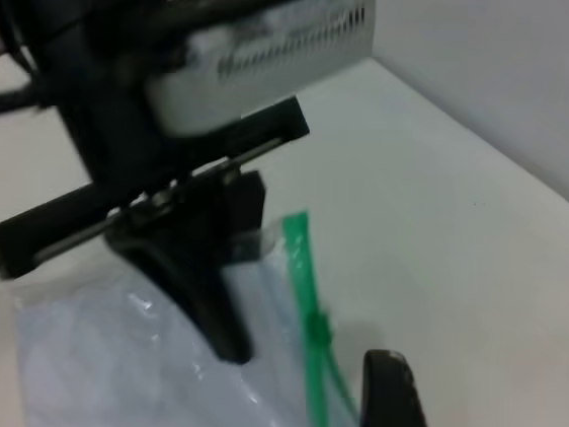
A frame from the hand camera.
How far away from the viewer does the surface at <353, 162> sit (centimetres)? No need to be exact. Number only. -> 52
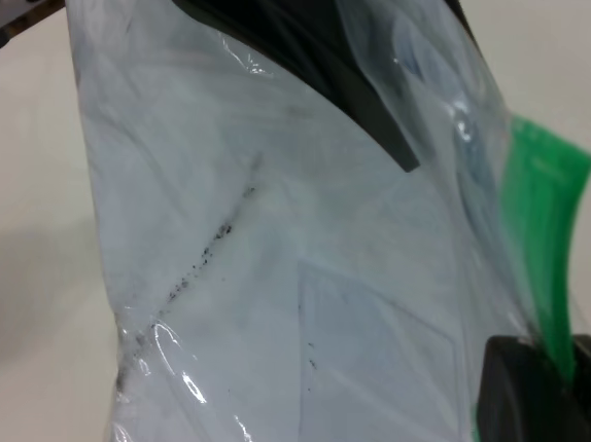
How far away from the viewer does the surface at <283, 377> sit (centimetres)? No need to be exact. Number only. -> 32
